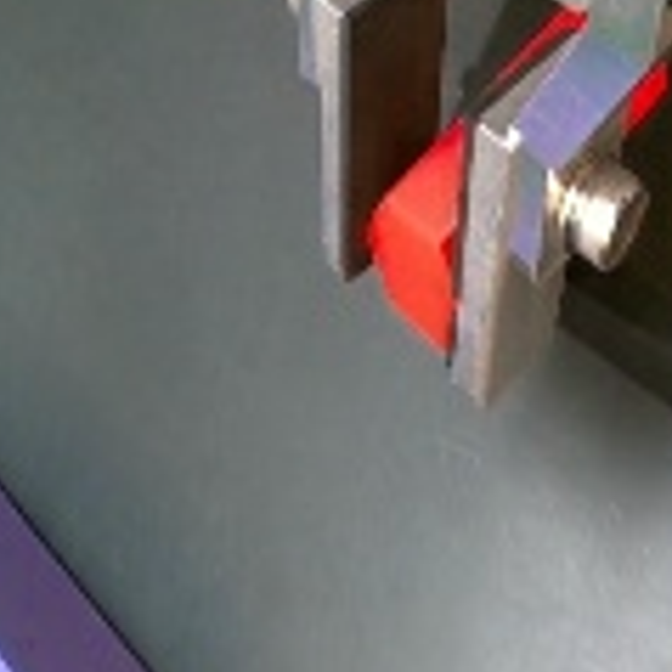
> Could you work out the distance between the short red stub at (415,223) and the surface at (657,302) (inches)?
1.7 in
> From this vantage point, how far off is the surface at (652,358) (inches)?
6.4 in
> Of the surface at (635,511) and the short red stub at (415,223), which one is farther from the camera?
The surface at (635,511)
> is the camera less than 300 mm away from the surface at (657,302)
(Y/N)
Y
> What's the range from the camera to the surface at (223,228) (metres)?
0.270 m
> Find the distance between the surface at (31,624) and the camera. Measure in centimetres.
22.5 cm
